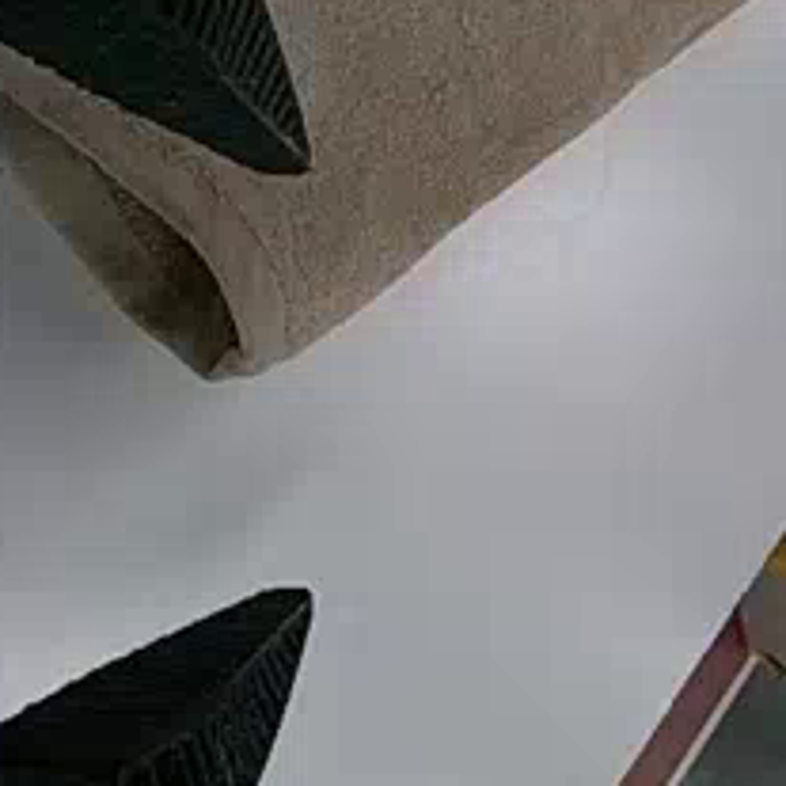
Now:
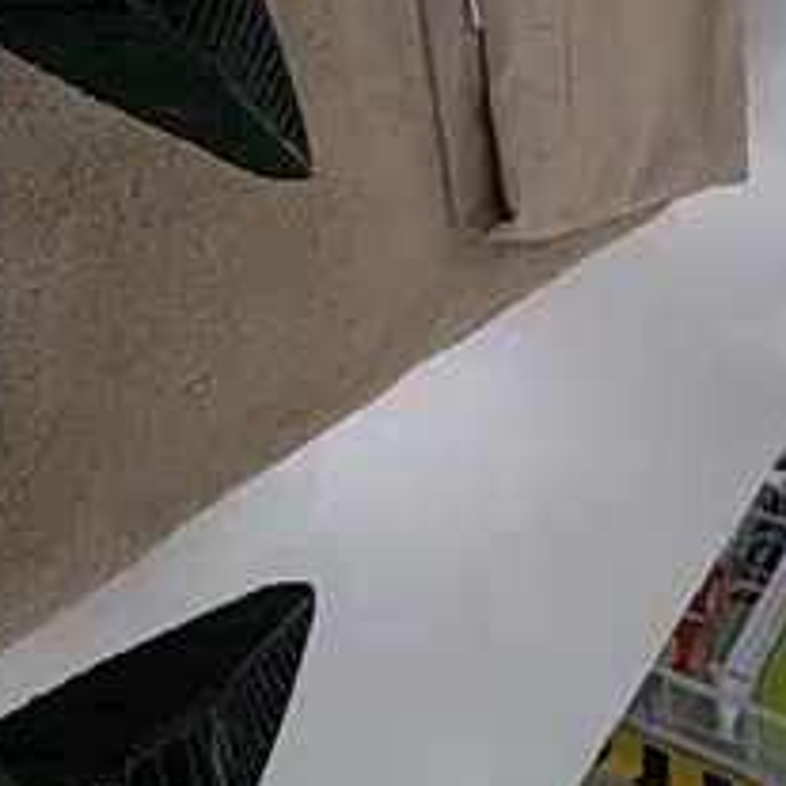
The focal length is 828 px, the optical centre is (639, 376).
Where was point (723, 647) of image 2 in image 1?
out of view
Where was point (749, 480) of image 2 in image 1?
out of view
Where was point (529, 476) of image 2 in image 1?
[769, 197]
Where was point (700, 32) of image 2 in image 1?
out of view
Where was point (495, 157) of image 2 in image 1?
out of view
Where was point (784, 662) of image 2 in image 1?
out of view
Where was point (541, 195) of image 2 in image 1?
out of view
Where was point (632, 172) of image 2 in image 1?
out of view
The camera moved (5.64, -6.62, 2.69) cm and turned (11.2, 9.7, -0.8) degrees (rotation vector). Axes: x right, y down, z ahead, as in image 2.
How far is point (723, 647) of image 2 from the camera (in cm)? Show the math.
Same point in image 1: out of view, so can't triangulate
Depth ≈ 210.7 cm
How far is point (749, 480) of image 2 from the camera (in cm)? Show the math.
Same point in image 1: out of view, so can't triangulate
Depth ≈ 82.7 cm
